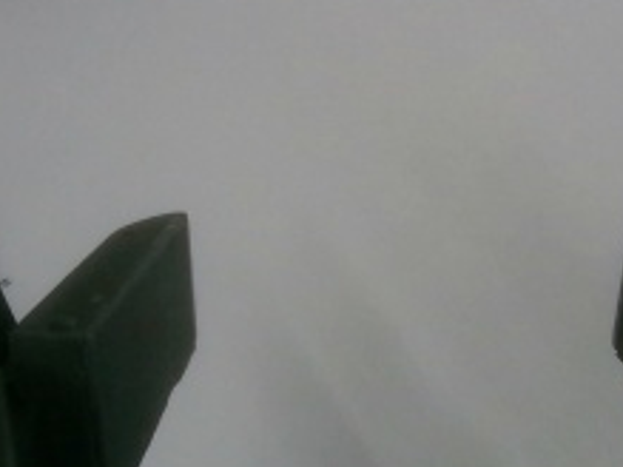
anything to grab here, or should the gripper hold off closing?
hold off, nothing to grab
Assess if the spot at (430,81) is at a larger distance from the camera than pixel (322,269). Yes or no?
yes
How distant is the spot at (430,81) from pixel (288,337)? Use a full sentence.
Between pixel (288,337) and the spot at (430,81), the distance is 124 mm.
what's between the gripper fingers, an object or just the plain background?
just the plain background
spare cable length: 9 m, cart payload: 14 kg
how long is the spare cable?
The spare cable is 9 m long.
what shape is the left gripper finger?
blocky wedge, angled top
